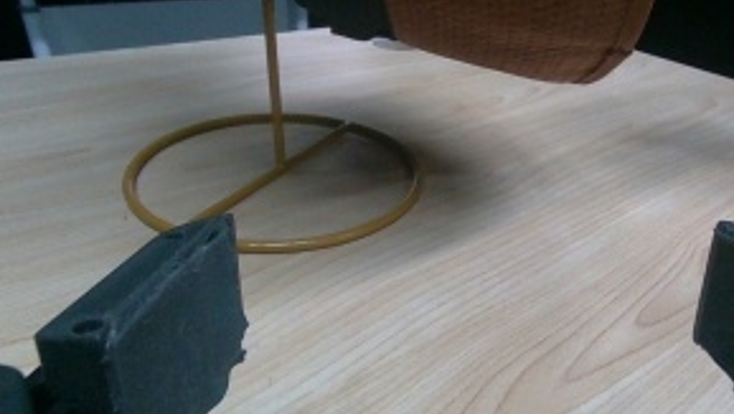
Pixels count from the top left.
Operator: How far is the surface at (595,118) from me, looking through this camera?
1: 0.422 m
2: 3.486 m
3: 0.854 m
4: 1.725 m
Robot: 1
Operator: Does the surface at (219,207) lie farther from the camera than the surface at (90,36)?
1: No
2: Yes
Robot: 1
Operator: Camera-to-surface at (97,67) range?
1: 0.472 m
2: 1.321 m
3: 0.789 m
Robot: 1
Operator: i need the depth for the surface at (328,201)
1: 0.295 m
2: 0.139 m
Robot: 1
